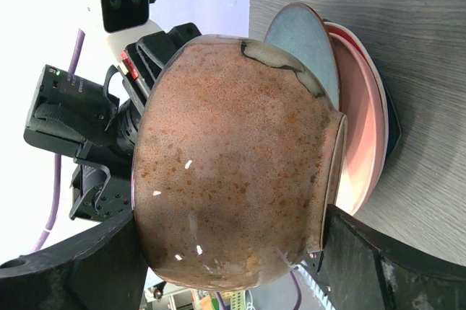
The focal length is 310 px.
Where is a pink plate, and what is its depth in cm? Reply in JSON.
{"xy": [360, 96], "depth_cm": 27.1}
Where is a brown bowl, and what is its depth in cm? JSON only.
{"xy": [243, 129], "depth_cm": 10.5}
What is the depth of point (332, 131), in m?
0.114
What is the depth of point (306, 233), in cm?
11.8
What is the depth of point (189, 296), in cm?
400.4
